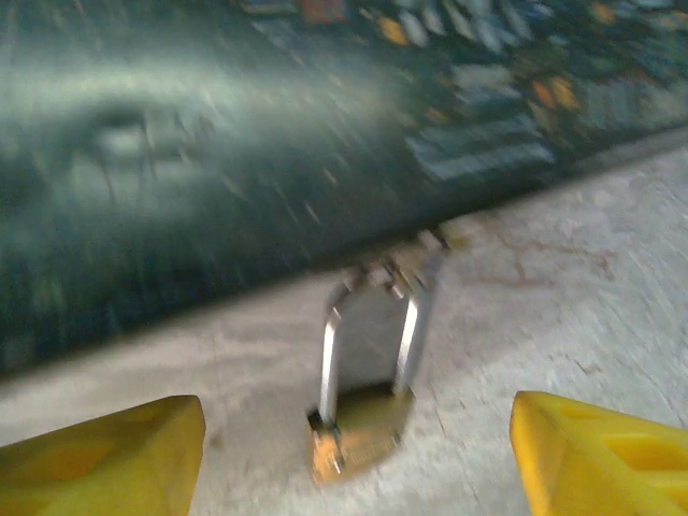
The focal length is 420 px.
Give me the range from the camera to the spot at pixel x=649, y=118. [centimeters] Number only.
7.7
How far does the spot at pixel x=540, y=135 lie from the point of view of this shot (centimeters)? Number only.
6.5
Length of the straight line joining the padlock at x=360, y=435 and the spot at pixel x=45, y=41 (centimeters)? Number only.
10.1
